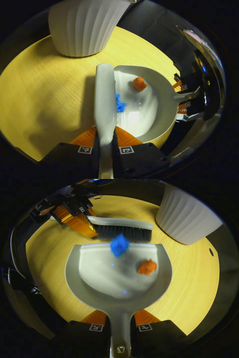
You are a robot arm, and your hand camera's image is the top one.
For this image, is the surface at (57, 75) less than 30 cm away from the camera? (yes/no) yes
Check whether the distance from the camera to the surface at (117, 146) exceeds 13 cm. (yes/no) no
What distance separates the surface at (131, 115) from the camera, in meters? 0.175 m
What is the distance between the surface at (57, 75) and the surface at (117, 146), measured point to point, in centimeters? 20.9 cm
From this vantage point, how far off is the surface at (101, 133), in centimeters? 8.7 cm
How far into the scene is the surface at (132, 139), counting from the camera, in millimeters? 82 mm
